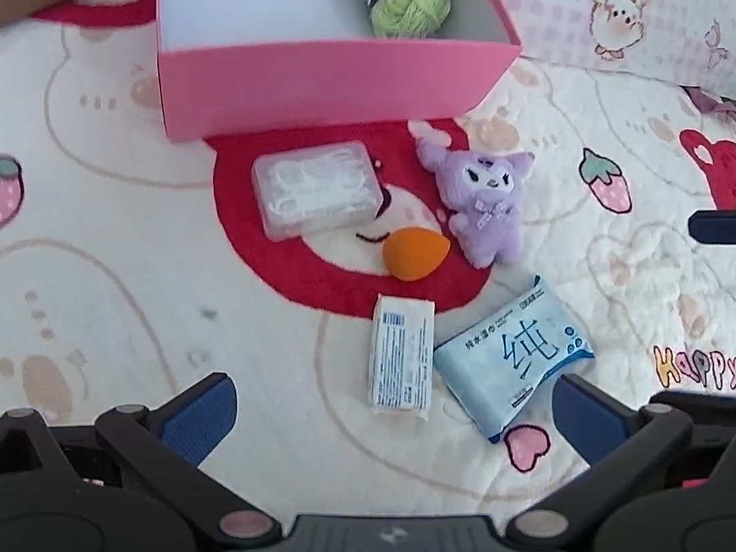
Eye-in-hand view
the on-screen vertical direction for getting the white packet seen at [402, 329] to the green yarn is up
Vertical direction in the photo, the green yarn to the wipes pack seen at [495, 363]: down.
